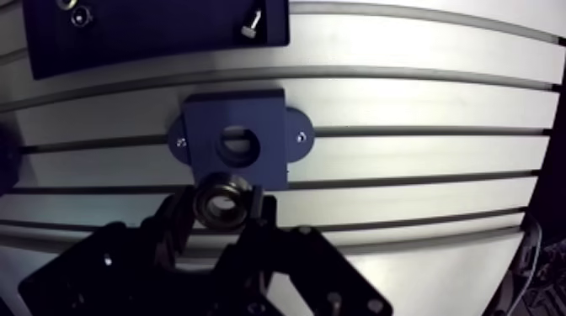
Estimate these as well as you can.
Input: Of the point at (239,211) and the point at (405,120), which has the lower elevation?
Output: the point at (405,120)
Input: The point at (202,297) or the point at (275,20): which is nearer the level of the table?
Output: the point at (275,20)
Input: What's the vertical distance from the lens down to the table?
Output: 244 mm
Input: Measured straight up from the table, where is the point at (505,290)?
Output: 18 mm
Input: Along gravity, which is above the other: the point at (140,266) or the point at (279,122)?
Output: the point at (140,266)
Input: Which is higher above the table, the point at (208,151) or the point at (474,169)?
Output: the point at (208,151)
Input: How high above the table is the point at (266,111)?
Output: 24 mm
